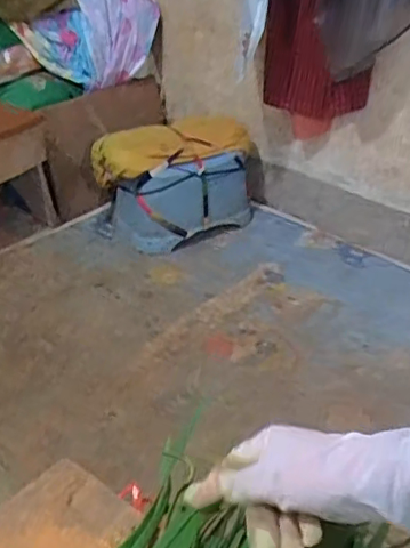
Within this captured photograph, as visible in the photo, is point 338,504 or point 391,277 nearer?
point 338,504

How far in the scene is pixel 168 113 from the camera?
170.7cm

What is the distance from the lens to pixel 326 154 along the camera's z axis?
1.47 m

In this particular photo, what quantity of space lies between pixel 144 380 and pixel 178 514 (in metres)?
0.71

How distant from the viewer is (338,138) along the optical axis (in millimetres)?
1424

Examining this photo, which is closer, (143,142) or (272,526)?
(272,526)

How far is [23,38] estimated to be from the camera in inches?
57.99

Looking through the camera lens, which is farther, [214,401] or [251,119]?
[251,119]

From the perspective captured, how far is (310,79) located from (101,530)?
1.02 meters

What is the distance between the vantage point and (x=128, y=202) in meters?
1.45

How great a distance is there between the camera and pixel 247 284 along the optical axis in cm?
139.1

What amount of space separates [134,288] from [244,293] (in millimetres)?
239

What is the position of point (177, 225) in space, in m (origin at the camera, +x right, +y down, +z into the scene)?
(-0.062, -0.110, 1.456)

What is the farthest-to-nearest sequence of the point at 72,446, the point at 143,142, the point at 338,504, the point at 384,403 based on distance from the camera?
1. the point at 143,142
2. the point at 384,403
3. the point at 72,446
4. the point at 338,504

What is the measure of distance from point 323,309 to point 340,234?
0.25 m

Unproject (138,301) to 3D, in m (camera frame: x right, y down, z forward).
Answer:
(-0.139, 0.058, 1.364)

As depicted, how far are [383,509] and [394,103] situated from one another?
1025 millimetres

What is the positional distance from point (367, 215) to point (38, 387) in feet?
2.62

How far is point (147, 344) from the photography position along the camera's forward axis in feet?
4.14

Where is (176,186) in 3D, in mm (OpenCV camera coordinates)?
(-62, -191, 1406)

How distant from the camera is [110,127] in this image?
5.262ft

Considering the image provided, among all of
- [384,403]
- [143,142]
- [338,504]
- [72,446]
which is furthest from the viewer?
[143,142]

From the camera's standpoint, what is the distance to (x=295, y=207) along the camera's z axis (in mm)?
1586
